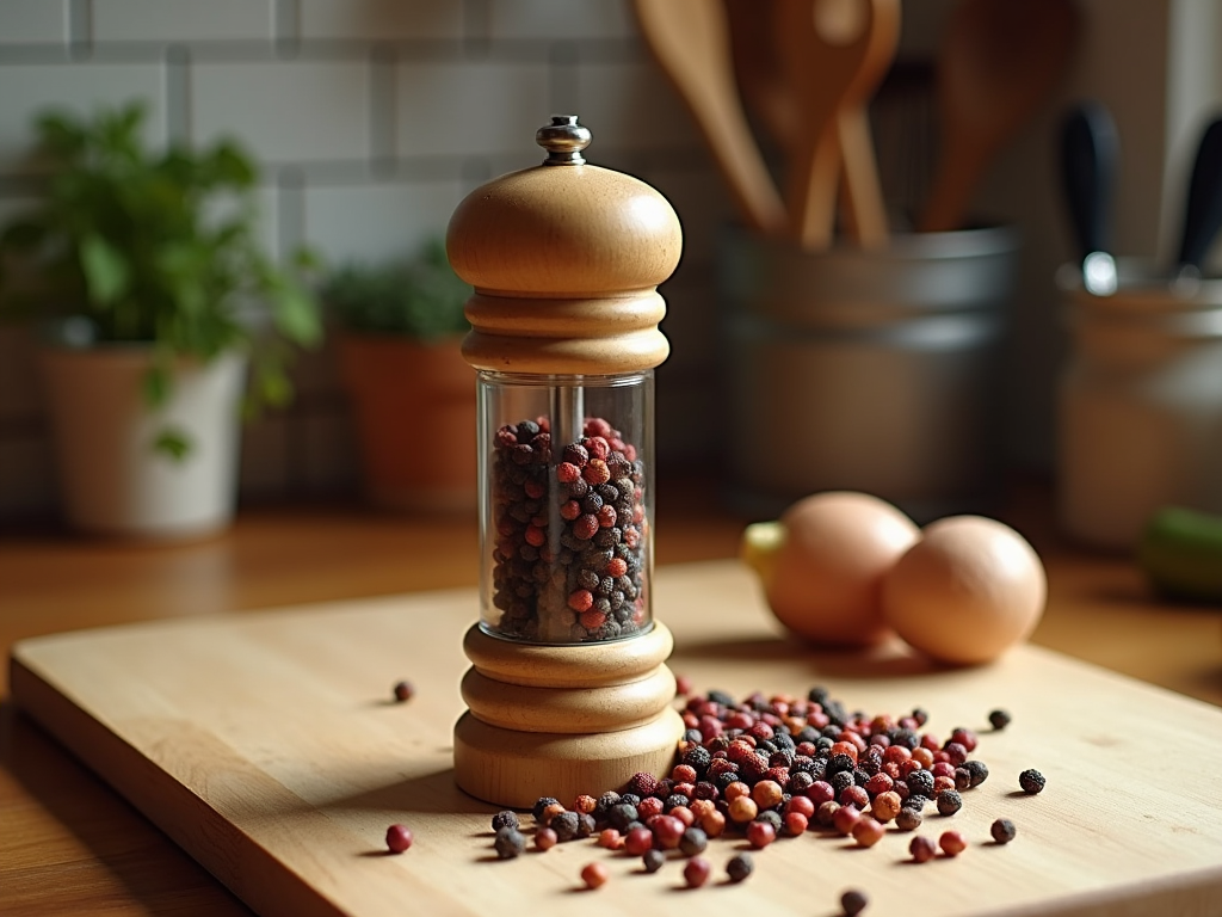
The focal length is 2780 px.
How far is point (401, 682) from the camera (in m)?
0.817
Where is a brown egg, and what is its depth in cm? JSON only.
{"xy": [829, 565], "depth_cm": 84.6}
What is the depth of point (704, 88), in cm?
105.2
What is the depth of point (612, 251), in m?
0.687
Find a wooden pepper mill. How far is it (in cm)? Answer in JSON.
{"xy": [563, 477], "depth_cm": 70.8}
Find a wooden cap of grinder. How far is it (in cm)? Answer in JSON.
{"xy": [563, 264], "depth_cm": 68.6}
